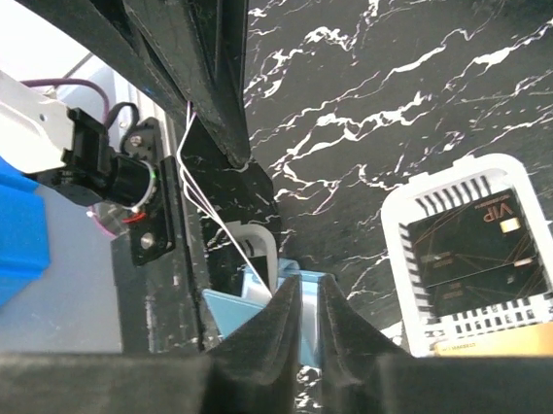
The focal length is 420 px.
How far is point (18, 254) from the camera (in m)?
0.60
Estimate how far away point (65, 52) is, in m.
0.75
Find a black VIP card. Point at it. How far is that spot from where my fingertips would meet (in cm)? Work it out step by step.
Where the fingertips would meet: pixel (308, 280), depth ~ 14.9 cm
Black VIP card: pixel (471, 239), depth ~ 32.2 cm
Ahead = object depth - fingertip depth = 32.2 - 14.9 = 17.3 cm
Right of the fingertips ~ 12.3 cm
Down from the fingertips ~ -0.9 cm
Total distance = sqrt(ahead**2 + right**2 + down**2) = sqrt(17.3**2 + 12.3**2 + (-0.9)**2) = 21.2 cm
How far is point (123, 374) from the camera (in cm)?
4.0
